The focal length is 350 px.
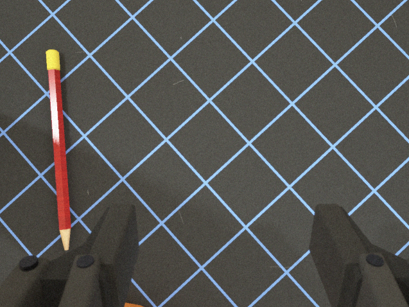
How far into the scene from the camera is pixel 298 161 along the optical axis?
22.1 centimetres

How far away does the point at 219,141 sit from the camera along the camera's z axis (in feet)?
0.73

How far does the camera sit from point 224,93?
0.740 feet

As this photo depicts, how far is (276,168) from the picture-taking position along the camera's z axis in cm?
22.1

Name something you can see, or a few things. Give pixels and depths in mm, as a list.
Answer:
- pencil [59, 146]: 222 mm

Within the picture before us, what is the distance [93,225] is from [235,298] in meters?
0.10

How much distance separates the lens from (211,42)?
228mm

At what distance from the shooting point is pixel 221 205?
0.22 metres

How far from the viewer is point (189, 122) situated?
0.23m

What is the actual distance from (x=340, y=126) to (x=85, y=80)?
169 millimetres

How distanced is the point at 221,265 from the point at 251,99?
0.11 metres

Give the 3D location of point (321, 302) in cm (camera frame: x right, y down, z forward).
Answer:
(7.3, 9.3, 21.5)

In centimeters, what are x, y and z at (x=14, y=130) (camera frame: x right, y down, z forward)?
(-12.4, -1.5, 23.1)

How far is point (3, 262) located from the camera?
0.744ft

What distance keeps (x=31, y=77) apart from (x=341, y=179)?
0.21 metres
